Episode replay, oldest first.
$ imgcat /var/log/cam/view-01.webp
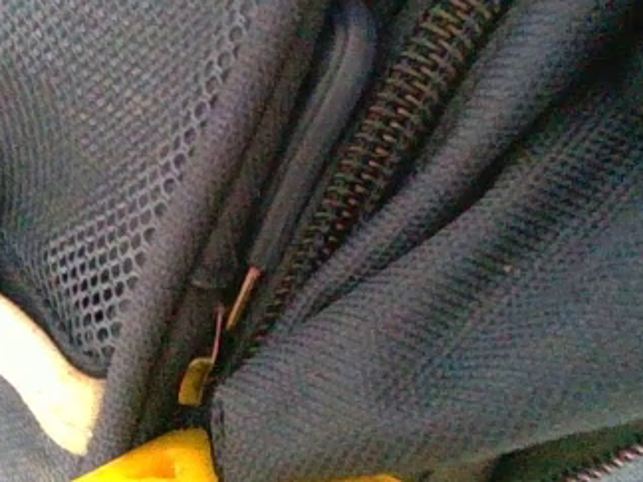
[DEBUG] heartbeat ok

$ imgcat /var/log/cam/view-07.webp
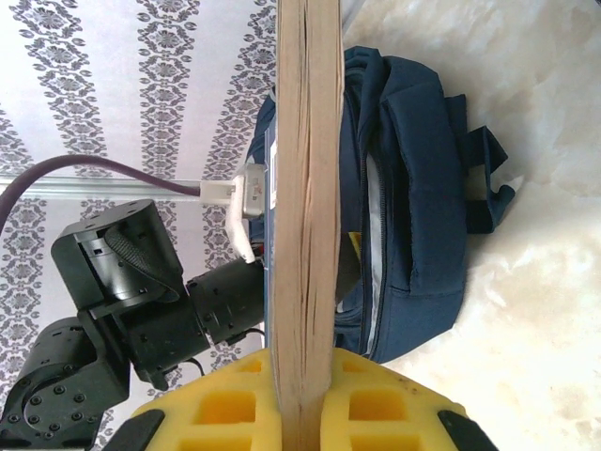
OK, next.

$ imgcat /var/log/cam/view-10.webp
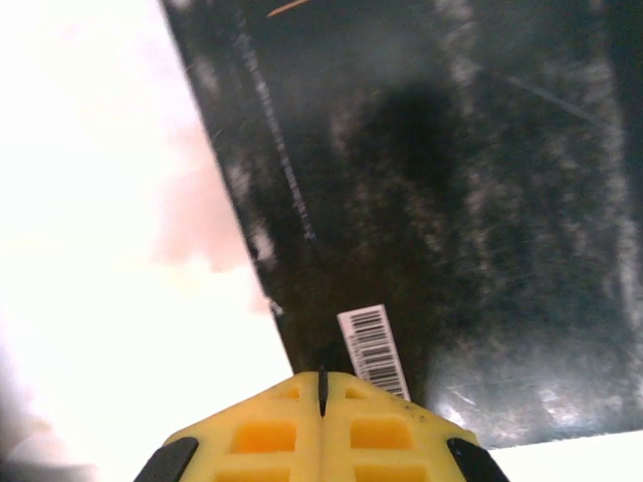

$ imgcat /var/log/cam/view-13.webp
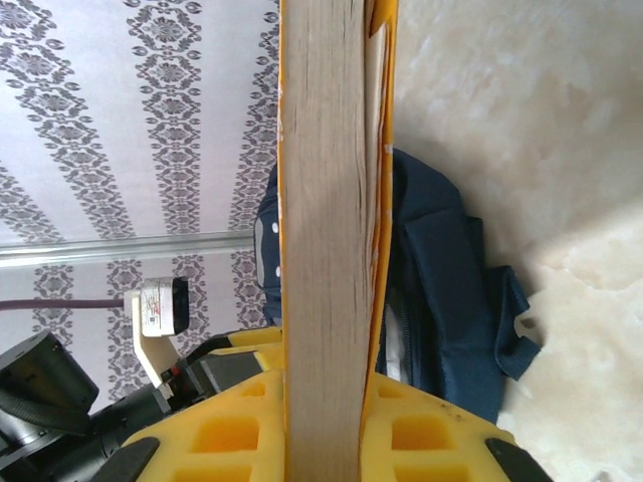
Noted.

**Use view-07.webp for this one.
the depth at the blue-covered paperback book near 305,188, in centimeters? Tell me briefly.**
Approximately 6.7 cm.

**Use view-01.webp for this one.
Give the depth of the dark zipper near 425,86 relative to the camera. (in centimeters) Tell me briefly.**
Close to 7.8 cm.

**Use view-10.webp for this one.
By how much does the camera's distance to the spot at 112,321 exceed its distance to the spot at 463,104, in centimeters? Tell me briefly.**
About 3.1 cm further away.

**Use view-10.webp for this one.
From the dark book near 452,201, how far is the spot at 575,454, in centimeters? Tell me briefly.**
Looks like 7.5 cm.

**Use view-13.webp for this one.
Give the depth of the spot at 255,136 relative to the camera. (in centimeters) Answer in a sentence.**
I'd estimate 60.2 cm.

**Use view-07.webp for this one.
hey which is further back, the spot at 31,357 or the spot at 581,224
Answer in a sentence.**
The spot at 31,357 is further.

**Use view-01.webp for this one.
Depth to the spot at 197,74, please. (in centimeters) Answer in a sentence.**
I'd say 8.3 cm.

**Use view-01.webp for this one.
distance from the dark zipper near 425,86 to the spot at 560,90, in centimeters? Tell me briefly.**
Somewhere around 1.3 cm.

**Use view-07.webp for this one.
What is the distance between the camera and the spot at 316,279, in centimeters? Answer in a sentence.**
The spot at 316,279 sits about 6.7 cm away.

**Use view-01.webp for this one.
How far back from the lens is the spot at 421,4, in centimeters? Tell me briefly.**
About 7.7 cm.

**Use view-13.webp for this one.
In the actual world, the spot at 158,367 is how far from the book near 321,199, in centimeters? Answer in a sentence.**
That's roughly 27.2 cm.

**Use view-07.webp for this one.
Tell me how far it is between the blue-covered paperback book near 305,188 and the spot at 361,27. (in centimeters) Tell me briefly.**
About 42.2 cm, straight-line.

